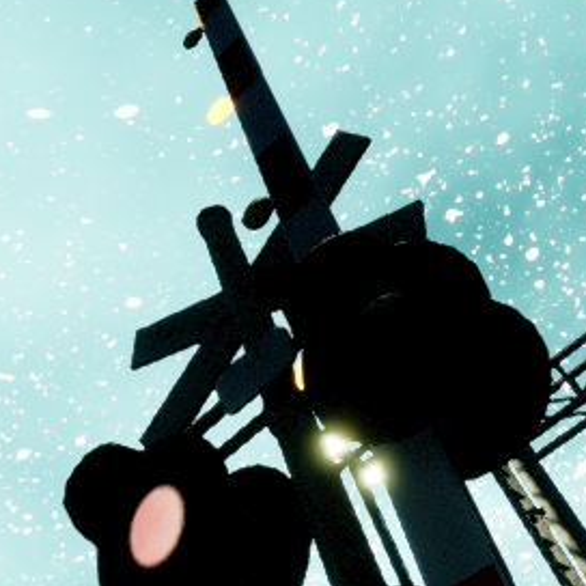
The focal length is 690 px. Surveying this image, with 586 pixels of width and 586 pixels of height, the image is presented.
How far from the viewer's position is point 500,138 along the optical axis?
877cm

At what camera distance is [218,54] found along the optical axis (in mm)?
4797

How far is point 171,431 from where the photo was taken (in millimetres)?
3491

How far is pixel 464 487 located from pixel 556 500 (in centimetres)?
1050

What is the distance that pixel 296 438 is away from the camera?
2.69 metres

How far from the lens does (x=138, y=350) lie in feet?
13.4

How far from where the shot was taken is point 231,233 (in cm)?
372

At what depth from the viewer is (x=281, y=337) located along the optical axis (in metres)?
2.89

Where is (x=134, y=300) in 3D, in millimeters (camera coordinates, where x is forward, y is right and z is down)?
(5835, -1346, 75)

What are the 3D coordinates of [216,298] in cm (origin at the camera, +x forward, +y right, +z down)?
(382, -43, 4)

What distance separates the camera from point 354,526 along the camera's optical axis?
240cm

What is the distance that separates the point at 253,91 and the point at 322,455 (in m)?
2.50

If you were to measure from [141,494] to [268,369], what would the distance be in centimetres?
75

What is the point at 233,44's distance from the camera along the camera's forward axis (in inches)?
186

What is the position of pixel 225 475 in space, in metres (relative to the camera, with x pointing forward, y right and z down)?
(2.61, -0.26, 0.70)
